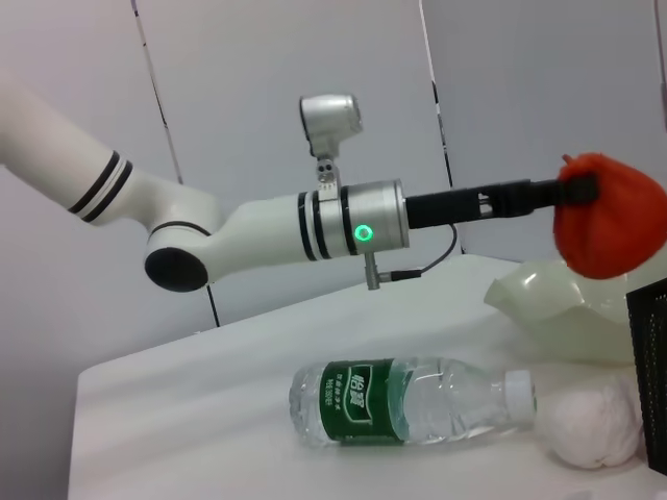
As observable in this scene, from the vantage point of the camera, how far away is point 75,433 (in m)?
0.62

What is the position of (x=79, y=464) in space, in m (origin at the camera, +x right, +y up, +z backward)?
(-0.224, -0.183, -0.548)

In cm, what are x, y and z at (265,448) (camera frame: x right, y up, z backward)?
(-6.0, -15.7, -50.6)

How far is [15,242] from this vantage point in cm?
81.9

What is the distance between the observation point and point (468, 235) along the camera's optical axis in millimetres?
993

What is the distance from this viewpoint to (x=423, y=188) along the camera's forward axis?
987 mm

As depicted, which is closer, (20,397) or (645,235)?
(645,235)

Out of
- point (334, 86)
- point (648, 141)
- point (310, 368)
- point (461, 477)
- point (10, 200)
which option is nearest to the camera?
point (461, 477)

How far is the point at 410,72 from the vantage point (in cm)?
95.6

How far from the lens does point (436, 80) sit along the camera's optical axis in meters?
0.96

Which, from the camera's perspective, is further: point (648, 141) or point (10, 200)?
point (10, 200)

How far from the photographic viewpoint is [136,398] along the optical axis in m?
0.68

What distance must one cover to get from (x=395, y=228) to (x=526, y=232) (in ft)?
1.47

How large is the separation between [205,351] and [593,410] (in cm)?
52.7

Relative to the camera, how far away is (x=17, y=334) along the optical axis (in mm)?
832

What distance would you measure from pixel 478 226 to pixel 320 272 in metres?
0.25

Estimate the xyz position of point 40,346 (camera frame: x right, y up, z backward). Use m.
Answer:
(-0.398, -0.125, -0.844)

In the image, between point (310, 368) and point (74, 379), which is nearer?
point (310, 368)

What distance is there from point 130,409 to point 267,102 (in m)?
0.47

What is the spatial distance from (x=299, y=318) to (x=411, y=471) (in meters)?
0.44

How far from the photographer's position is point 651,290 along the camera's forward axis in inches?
13.98

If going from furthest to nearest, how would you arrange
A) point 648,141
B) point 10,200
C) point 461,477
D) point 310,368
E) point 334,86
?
point 334,86, point 10,200, point 648,141, point 310,368, point 461,477

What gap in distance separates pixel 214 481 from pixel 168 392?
0.744 ft
